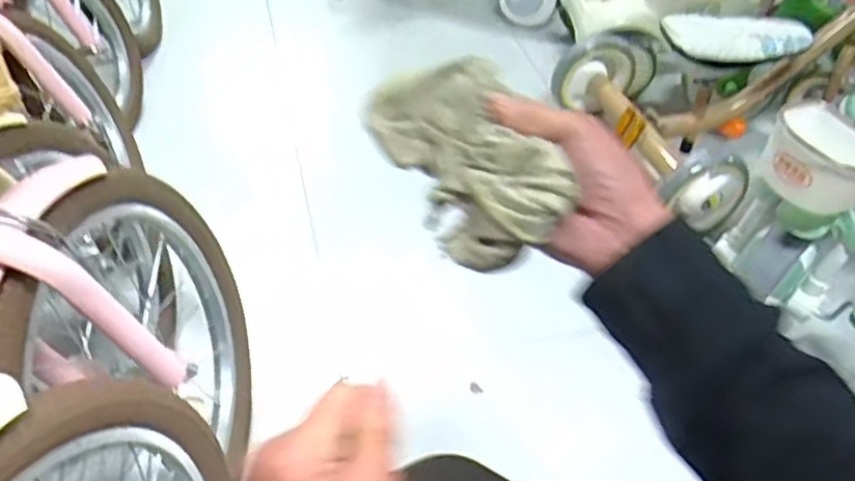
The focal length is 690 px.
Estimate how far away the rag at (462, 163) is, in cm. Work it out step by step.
Edges: (393, 76), (511, 264)
Physical size ≈ 12.5 cm
Size in pixels = √((511 - 393)² + (264 - 76)²) = 222 px
Depth = focal length · physical size / size in pixels = 690 · 12.5 / 222 = 38.9 cm
